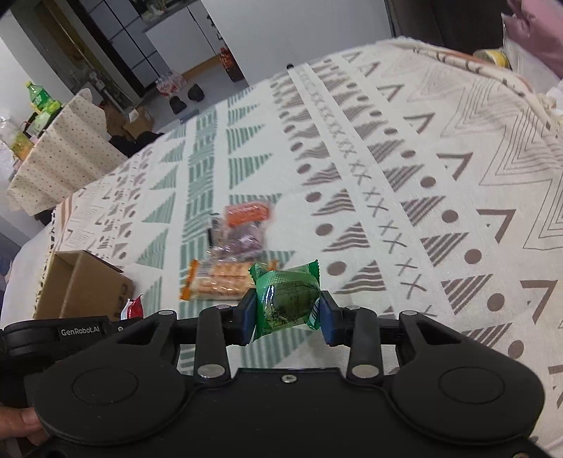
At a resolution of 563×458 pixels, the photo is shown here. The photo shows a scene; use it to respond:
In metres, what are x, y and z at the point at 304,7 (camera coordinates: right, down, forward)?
(0.084, -1.156, 0.986)

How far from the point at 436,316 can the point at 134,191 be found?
545mm

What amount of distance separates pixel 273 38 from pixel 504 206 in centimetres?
140.1

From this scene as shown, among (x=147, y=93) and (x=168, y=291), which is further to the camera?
(x=147, y=93)

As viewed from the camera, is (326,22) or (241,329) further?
(326,22)

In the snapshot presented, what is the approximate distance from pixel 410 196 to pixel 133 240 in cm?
41.2

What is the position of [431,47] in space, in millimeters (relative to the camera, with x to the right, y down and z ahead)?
(260, -335, 337)

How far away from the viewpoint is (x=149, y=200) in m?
0.433

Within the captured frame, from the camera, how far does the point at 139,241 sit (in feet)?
1.236

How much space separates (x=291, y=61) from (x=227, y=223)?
134.8cm

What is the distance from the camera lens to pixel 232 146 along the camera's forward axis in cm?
40.9

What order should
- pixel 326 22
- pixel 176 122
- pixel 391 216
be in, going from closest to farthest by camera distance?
1. pixel 391 216
2. pixel 326 22
3. pixel 176 122

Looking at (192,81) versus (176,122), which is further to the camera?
(192,81)

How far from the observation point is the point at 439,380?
0.047 meters

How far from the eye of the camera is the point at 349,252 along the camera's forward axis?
0.241 metres

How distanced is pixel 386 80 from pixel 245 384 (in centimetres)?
43.0

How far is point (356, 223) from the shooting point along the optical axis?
254 mm

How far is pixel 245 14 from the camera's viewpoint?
0.983 metres

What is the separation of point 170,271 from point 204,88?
2013 mm

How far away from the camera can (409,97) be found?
0.308 meters

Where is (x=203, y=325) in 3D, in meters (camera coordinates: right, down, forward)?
(-0.028, 0.031, 0.080)

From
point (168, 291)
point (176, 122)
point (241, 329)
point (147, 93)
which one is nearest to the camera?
point (241, 329)

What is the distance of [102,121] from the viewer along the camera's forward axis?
0.795 metres
